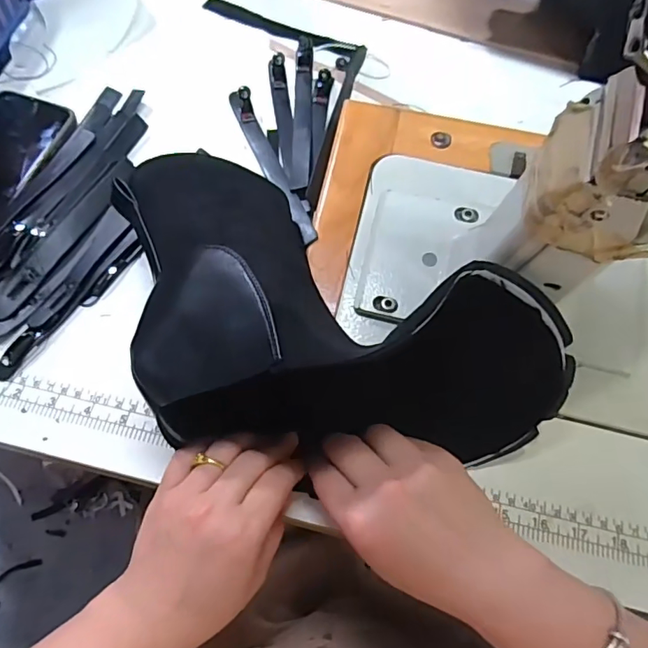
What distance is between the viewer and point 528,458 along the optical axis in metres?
0.339

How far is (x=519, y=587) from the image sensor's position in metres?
0.240

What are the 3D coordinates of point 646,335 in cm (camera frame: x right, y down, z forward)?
(23.1, 1.1, 37.5)

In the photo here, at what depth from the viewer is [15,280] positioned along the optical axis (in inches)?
14.29

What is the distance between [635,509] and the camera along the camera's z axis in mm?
329

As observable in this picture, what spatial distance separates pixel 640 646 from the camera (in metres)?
0.238

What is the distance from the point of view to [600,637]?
0.773 feet

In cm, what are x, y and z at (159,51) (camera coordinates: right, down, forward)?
(-15.6, -25.1, 49.2)

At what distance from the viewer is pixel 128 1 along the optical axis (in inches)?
19.78

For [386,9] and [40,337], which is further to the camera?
[386,9]

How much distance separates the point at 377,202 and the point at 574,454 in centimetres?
23.1

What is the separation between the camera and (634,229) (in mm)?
251

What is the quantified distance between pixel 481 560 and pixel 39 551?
3.284ft

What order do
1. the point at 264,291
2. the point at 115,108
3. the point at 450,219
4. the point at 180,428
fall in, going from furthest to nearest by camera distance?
the point at 115,108 → the point at 450,219 → the point at 180,428 → the point at 264,291

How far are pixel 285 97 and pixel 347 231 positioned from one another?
16.0cm

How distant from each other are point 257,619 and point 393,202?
35.7cm

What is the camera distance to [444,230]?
0.391 m

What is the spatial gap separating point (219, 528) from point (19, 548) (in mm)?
932

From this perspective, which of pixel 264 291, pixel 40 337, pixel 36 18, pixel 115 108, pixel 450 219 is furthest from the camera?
pixel 36 18

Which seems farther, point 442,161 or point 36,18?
point 36,18

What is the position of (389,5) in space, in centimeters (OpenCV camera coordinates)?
(6.2, -31.0, 53.7)

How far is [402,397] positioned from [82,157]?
0.321 m
